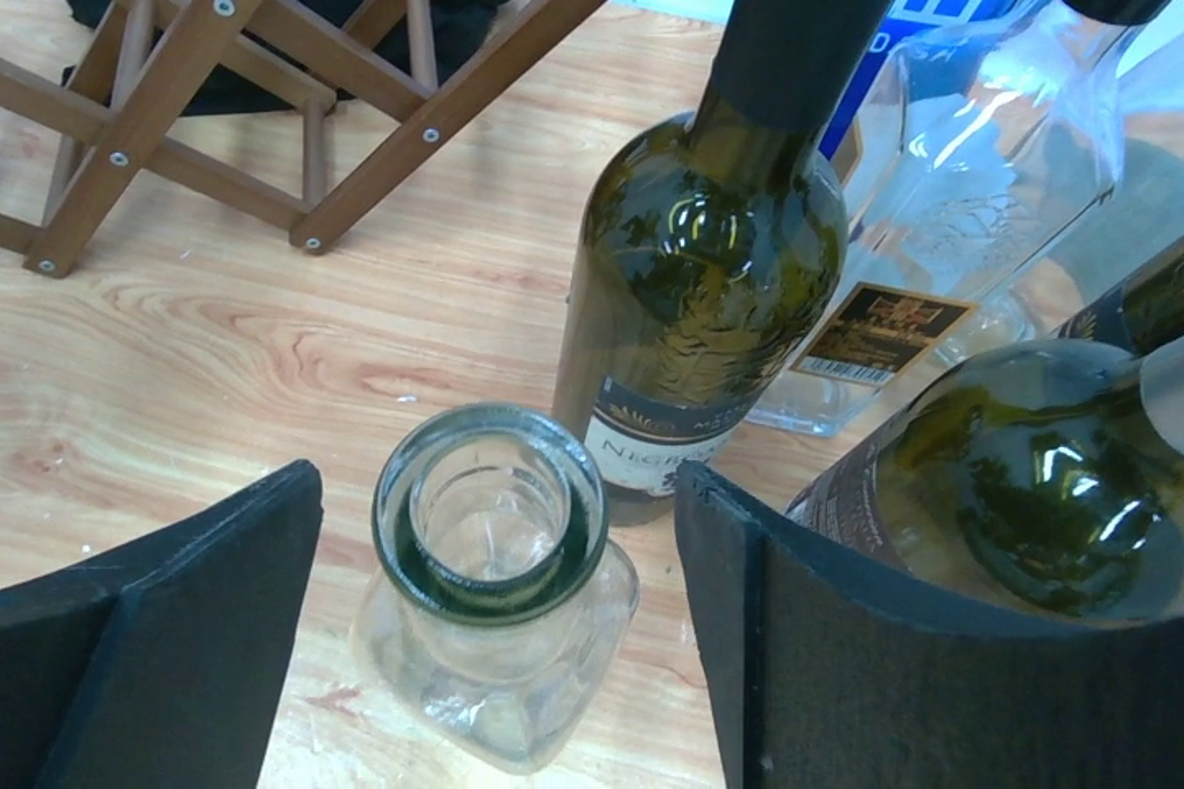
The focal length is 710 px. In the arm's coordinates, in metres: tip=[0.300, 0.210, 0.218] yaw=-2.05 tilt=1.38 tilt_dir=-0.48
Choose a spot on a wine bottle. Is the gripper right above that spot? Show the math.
Wine bottle: pixel (1031, 489)
Spot straight below the gripper: (505, 646)
Offset right in the image ≈ 0.118 m
Offset up in the image ≈ 0.002 m
Image right, in the arm's axes = (cos(yaw), sin(yaw)) = (cos(-2.05), sin(-2.05)) = (-0.461, -0.887)
Image up, in the arm's axes = (-sin(yaw), cos(yaw)) = (0.887, -0.461)
Move = offset right × image right + offset up × image up = 0.118 × (-0.461, -0.887) + 0.002 × (0.887, -0.461) = (-0.053, -0.106) m
Goal = tip + move = (0.300, 0.210) + (-0.053, -0.106) = (0.247, 0.104) m
Length of the move = √((-0.053)² + (-0.106)²) = 0.119 m
Lined up (within 0.02 m)? 0.119 ≥ 0.02, so no
